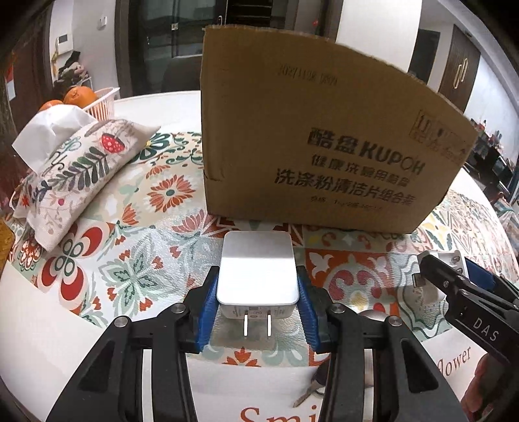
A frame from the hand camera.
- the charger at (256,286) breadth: 4 centimeters
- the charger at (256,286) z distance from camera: 10 centimeters
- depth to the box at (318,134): 11 centimeters
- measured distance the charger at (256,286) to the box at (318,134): 9 centimeters
